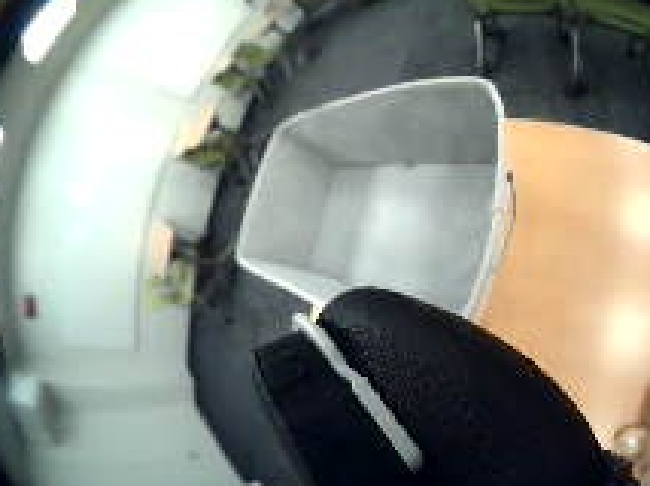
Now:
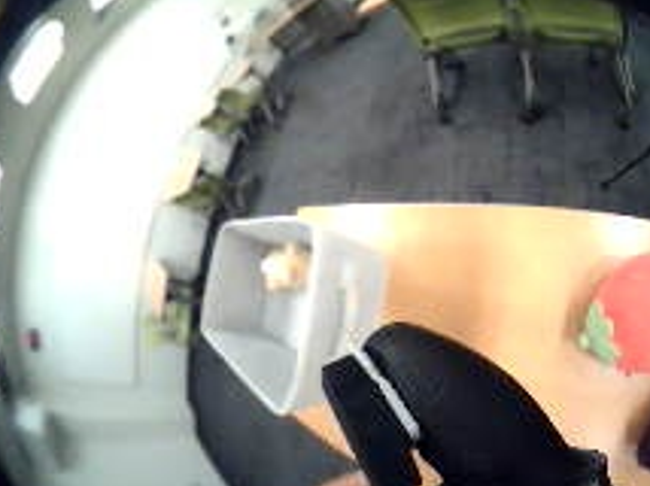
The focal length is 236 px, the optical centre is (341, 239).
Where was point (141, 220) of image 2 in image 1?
[147, 176]
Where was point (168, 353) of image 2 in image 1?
[170, 316]
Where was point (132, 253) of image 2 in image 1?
[136, 211]
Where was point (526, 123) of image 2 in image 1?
[571, 98]
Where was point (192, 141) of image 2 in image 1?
[206, 94]
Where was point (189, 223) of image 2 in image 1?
[197, 180]
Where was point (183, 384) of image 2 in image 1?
[184, 349]
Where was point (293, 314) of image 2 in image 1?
[363, 250]
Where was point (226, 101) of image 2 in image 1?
[242, 57]
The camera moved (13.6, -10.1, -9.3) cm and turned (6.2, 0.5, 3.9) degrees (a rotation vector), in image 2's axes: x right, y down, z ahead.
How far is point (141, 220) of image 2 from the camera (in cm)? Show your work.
Same point in image 1: (147, 176)
Lens distortion: too large to triangulate
Depth ~ 224.3 cm
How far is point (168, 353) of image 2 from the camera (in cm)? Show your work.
Same point in image 1: (170, 316)
Lens distortion: too large to triangulate
Depth ~ 243.9 cm
